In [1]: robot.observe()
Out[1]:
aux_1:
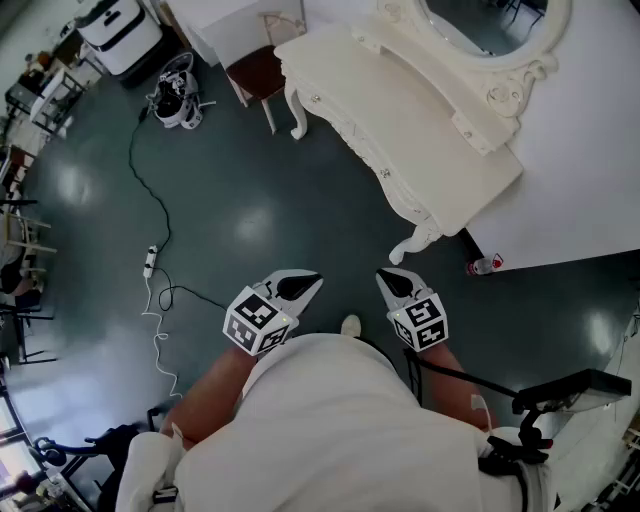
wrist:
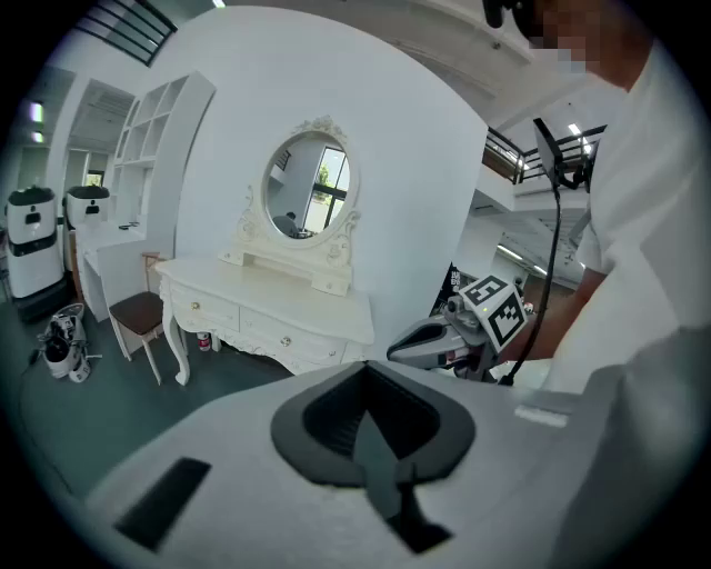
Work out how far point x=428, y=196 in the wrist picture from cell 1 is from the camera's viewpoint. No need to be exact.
84 centimeters.
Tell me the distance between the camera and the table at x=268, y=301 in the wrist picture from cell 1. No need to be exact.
60 centimeters.
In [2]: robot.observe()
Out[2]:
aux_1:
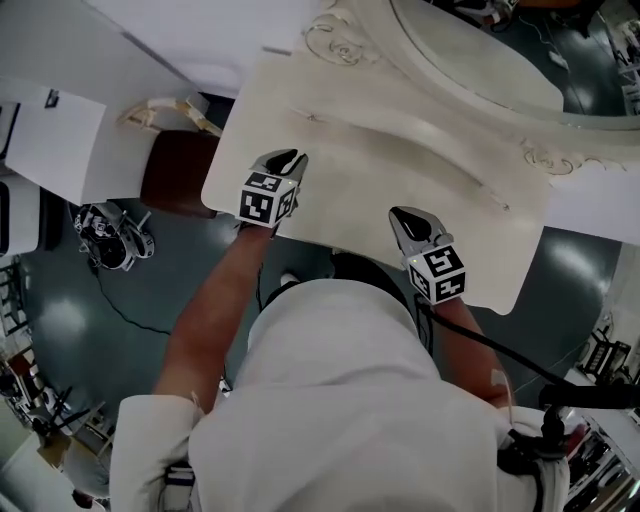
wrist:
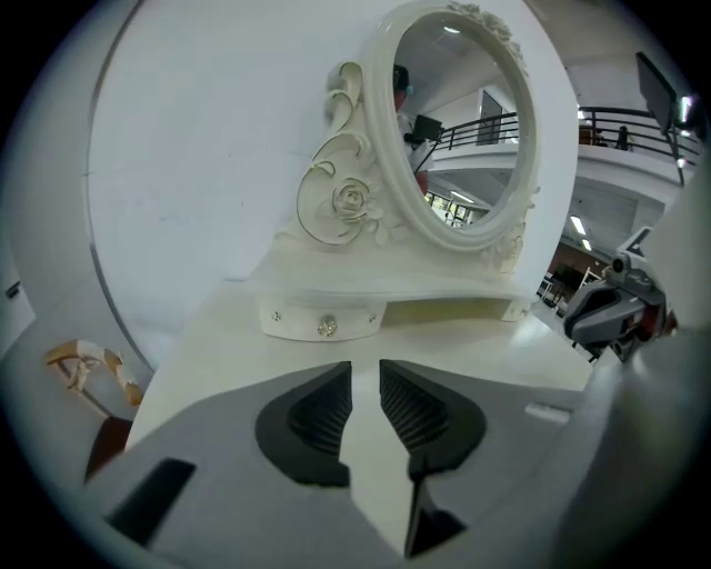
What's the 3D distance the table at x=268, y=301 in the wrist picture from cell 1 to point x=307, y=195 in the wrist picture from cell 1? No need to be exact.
64 centimeters.
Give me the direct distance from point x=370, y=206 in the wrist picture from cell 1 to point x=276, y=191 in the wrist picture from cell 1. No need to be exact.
56 centimeters.
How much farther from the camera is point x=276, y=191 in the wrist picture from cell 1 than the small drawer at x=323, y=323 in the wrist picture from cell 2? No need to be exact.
62 centimeters.
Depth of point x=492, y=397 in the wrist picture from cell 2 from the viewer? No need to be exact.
5 centimeters.
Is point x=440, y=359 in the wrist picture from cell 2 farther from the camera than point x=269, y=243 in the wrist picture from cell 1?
No.
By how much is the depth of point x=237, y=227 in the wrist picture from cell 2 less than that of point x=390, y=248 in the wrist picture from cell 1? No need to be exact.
65 centimeters.
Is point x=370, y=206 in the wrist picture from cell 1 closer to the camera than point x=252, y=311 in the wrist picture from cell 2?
No.
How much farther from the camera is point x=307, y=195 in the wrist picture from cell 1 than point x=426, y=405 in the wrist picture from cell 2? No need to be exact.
81 centimeters.
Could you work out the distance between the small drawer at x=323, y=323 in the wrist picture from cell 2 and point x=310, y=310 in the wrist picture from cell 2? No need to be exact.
3 centimeters.
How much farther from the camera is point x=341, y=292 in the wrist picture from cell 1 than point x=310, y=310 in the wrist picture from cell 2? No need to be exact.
63 centimeters.
